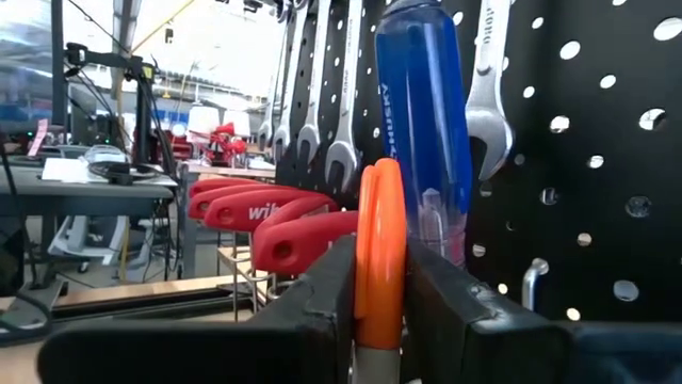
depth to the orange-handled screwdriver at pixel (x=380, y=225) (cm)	9
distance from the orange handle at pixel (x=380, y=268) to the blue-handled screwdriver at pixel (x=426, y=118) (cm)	5
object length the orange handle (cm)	5
